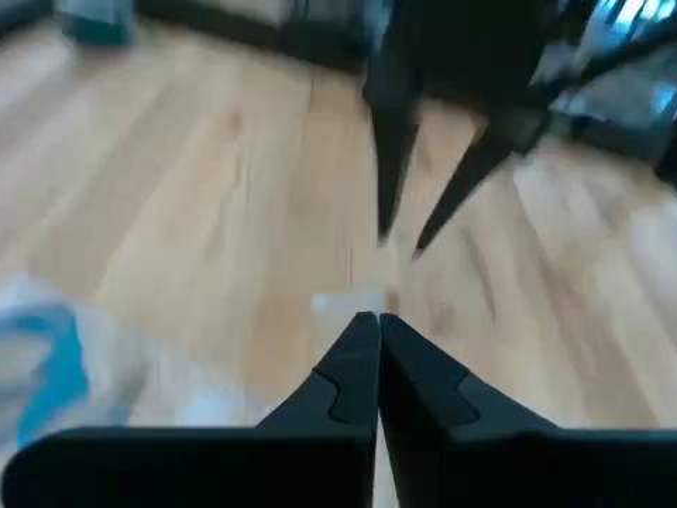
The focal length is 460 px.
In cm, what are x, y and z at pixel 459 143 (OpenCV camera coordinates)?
(12.9, -11.9, 49.1)

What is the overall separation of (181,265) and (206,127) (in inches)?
6.35

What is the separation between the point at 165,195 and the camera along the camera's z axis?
31.4 cm

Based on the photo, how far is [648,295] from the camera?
38.1 centimetres

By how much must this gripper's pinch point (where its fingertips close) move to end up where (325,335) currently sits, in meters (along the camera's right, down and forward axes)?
(-0.017, 0.027, 0.155)

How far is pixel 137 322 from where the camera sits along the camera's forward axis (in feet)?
0.782

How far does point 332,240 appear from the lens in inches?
12.81

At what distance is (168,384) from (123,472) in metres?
0.200

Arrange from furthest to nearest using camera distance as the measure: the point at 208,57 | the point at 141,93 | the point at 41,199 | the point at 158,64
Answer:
1. the point at 208,57
2. the point at 158,64
3. the point at 141,93
4. the point at 41,199

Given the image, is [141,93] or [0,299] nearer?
[0,299]

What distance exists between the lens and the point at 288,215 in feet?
1.093

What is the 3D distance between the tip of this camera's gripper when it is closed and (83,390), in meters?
0.163

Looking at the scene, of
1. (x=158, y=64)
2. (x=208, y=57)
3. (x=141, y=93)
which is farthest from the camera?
(x=208, y=57)

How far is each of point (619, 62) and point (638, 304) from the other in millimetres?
301

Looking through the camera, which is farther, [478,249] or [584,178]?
[584,178]

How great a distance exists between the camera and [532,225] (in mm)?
412

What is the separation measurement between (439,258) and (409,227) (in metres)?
0.036

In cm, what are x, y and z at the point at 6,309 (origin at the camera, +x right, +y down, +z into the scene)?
(-16.5, 2.8, 22.4)

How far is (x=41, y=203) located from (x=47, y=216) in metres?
0.013

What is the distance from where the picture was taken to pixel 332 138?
427 mm

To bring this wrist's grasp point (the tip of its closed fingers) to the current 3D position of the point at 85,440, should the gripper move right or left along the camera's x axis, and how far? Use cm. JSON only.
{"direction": "left", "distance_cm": 2.9}

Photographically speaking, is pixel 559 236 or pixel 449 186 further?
pixel 559 236

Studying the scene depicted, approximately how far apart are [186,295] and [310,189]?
0.142 m

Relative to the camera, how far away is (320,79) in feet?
1.686

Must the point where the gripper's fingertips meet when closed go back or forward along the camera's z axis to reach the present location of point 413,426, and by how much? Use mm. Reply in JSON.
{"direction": "back", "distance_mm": 38}

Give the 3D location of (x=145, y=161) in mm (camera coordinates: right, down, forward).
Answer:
(-142, -68, 335)

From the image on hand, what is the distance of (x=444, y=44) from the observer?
17.8cm
